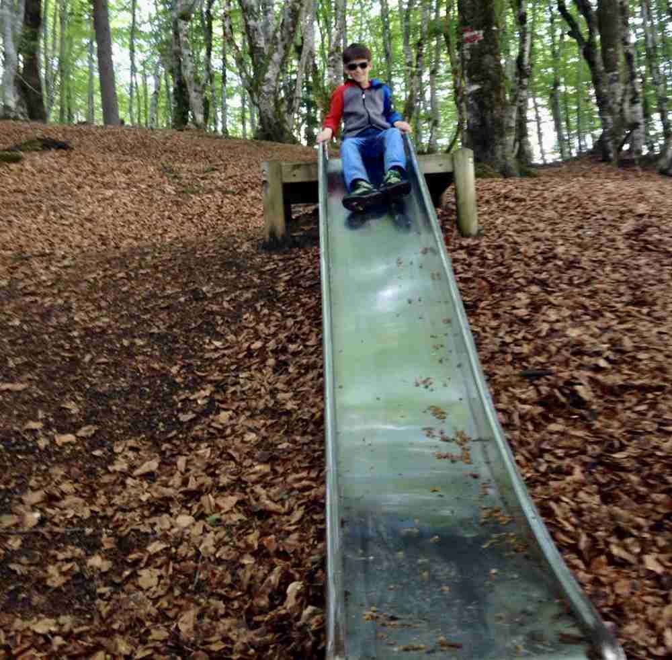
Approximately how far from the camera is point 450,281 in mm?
4996

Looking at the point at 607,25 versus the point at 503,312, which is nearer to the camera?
the point at 503,312

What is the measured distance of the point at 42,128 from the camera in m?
13.3

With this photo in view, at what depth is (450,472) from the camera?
3543 millimetres

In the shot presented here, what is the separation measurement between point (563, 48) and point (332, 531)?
79.1 feet

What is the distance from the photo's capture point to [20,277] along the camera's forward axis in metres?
6.78

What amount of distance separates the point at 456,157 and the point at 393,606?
196 inches

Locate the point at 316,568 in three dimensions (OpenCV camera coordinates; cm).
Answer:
(-10, 119, 346)

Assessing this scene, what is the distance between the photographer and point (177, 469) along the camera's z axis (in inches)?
170

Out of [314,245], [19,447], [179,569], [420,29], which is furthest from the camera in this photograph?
[420,29]

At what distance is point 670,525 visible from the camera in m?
3.41

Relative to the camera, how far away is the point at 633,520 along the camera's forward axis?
3.47 m

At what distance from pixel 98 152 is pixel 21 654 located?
10258mm

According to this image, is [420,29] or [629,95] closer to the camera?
[629,95]

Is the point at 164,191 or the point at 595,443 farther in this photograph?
the point at 164,191

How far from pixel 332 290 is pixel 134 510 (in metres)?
2.17

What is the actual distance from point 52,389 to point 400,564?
10.4ft

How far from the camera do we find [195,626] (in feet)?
10.5

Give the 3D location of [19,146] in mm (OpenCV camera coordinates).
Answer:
(-5231, -3030, 11445)

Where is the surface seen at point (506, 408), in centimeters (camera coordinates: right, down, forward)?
(109, 51, 444)

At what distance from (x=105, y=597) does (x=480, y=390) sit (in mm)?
2287

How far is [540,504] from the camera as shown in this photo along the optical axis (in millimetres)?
3656

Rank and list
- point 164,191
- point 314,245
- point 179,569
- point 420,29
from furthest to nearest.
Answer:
point 420,29
point 164,191
point 314,245
point 179,569
